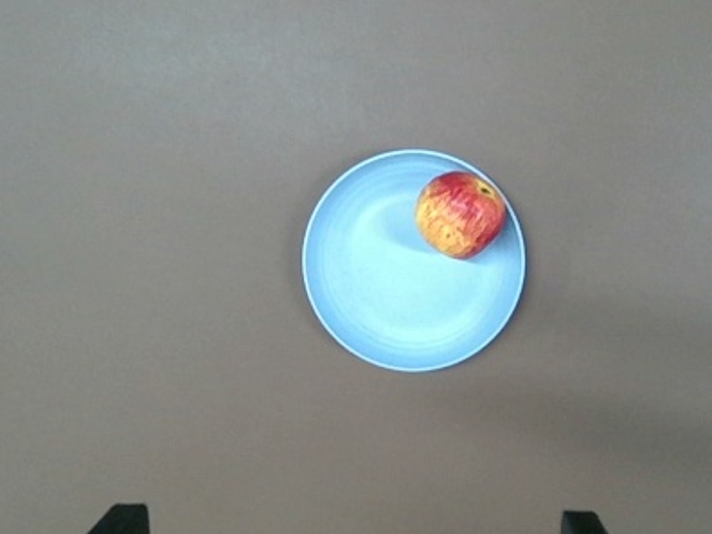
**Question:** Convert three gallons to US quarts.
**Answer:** Three US gallons is 12 quarts.

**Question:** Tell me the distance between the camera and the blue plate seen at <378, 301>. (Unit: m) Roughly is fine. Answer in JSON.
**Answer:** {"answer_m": 0.65}

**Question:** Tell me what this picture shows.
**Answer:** A red and yellow apple sits near the edge of a round light blue plate on a plain grayish-brown surface, with two dark gripper tips visible at the bottom of the frame.

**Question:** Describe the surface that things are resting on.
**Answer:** It is a plain, smooth, grayish-brown surface.

